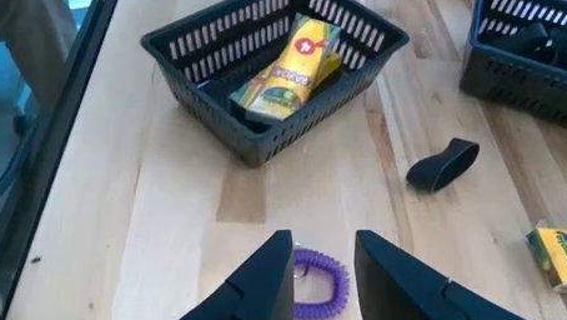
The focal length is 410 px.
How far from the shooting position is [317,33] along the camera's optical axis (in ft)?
0.966

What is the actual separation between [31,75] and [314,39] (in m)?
0.990

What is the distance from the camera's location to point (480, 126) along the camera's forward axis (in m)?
0.323

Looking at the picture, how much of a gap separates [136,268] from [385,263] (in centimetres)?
18.3

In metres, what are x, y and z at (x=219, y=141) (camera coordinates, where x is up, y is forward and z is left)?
(0.013, 0.287, 0.045)

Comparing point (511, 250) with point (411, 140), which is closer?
point (511, 250)

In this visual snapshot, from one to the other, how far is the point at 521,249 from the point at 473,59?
0.478 ft

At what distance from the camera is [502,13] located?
370 millimetres

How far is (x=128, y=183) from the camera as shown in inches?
10.23

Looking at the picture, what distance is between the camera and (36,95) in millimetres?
1074

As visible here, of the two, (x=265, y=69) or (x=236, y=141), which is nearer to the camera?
(x=236, y=141)

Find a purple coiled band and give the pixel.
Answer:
[322,281]

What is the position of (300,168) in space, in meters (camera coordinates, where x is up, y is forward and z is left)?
(-0.006, 0.281, -0.012)

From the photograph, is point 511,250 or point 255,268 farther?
point 511,250

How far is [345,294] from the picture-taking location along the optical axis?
22.5 centimetres

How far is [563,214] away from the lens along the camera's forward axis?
278 millimetres

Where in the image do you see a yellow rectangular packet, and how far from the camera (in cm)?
(287,69), 28.3 cm

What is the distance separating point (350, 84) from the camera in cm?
27.9

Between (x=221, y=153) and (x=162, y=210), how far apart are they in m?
0.057
